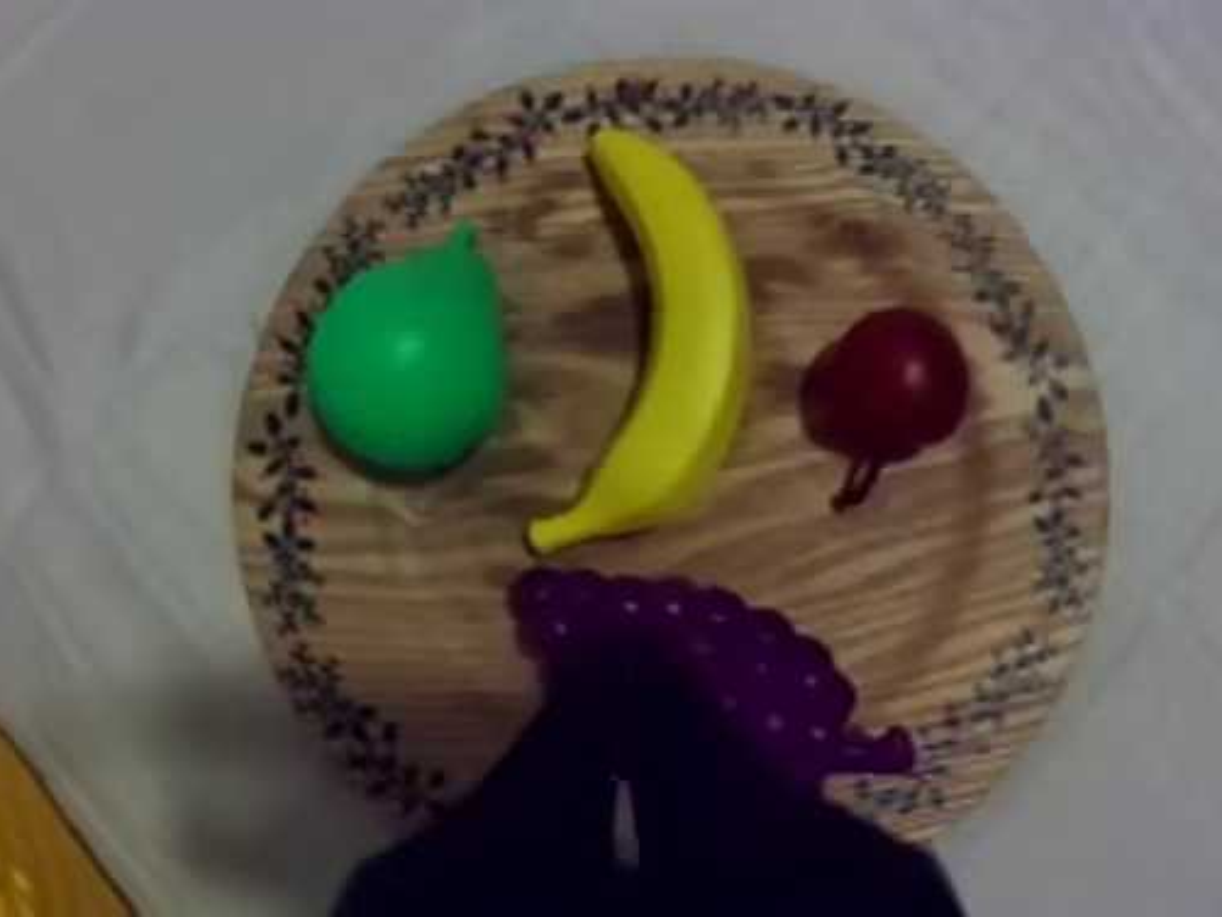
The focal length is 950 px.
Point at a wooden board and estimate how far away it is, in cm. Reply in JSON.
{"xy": [937, 581], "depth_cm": 32.7}
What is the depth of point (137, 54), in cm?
38.3
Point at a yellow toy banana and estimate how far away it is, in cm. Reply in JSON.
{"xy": [664, 454], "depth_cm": 30.9}
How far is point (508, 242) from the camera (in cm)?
35.6
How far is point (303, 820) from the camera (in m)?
0.321
